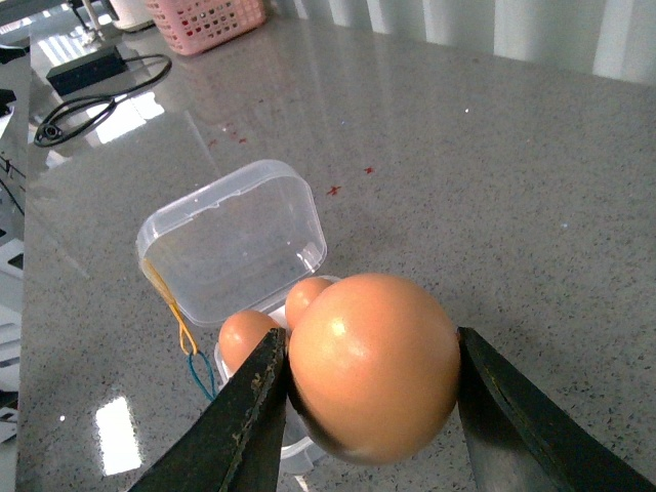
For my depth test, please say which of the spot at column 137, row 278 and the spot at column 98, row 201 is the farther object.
The spot at column 98, row 201.
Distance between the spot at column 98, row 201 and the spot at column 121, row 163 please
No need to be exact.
95 mm.
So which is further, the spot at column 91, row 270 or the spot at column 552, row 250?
The spot at column 91, row 270.
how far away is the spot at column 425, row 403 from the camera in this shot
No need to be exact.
82 mm.
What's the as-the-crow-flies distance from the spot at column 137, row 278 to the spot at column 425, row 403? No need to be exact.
384 mm.
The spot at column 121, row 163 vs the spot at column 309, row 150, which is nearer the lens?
The spot at column 309, row 150.
